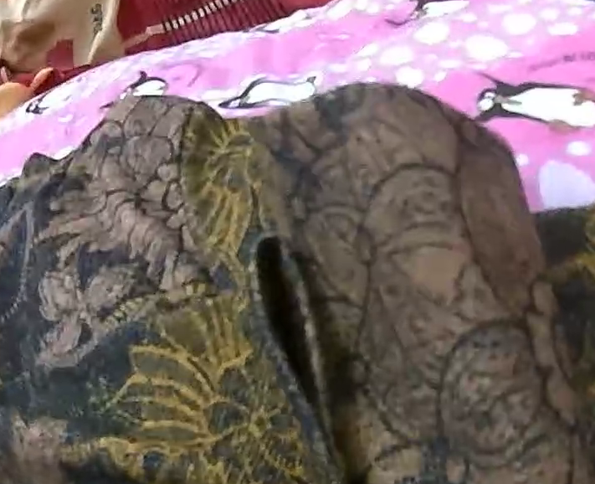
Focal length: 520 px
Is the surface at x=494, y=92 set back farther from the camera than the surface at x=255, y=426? Yes
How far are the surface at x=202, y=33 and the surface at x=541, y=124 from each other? 53 cm
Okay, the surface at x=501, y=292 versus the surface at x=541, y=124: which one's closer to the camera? The surface at x=501, y=292
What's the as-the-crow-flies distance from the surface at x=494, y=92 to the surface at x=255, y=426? 15 cm
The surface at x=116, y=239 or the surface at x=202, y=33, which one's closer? The surface at x=116, y=239
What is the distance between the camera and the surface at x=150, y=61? 35 cm
